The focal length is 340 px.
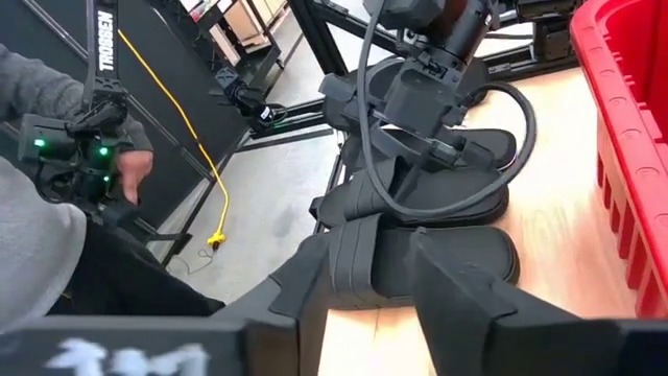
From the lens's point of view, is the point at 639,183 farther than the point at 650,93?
No

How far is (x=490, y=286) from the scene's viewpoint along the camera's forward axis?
6.8 centimetres

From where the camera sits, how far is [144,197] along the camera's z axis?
2199 millimetres

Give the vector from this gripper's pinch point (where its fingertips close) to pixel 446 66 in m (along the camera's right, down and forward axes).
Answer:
(0.090, -0.129, 0.193)

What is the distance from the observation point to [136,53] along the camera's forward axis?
2.06m

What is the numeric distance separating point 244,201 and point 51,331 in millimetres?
2186

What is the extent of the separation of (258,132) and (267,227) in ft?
3.78

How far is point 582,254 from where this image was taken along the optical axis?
1.160 feet

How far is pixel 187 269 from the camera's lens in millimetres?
1961

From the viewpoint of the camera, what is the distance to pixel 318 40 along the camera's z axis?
0.58 metres

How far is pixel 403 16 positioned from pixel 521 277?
29.7 centimetres

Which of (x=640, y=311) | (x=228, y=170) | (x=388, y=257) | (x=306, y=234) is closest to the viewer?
(x=640, y=311)

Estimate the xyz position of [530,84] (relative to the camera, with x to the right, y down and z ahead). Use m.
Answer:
(0.322, -0.173, 0.548)

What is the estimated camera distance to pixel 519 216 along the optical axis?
0.41 m

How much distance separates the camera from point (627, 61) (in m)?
0.32

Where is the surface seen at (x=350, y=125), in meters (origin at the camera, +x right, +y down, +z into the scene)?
(0.027, -0.113, 0.601)

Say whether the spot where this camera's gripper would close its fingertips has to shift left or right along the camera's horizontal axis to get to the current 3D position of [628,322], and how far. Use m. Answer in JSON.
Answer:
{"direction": "right", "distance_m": 0.020}

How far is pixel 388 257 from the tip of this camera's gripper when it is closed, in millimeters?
321

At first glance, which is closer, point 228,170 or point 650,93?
point 650,93

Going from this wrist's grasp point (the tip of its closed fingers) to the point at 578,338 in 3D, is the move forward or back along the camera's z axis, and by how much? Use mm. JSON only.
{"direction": "back", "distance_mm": 70}

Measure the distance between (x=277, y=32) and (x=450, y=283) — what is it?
383.7 centimetres

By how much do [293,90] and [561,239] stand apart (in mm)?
2646

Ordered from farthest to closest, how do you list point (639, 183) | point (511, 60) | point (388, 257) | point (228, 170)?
point (228, 170) > point (511, 60) > point (388, 257) > point (639, 183)

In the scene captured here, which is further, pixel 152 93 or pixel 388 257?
pixel 152 93

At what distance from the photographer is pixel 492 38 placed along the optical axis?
0.65 metres

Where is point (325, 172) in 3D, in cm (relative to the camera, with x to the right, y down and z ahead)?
(-5.8, -9.6, 196.8)

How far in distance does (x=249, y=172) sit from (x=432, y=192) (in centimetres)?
201.9
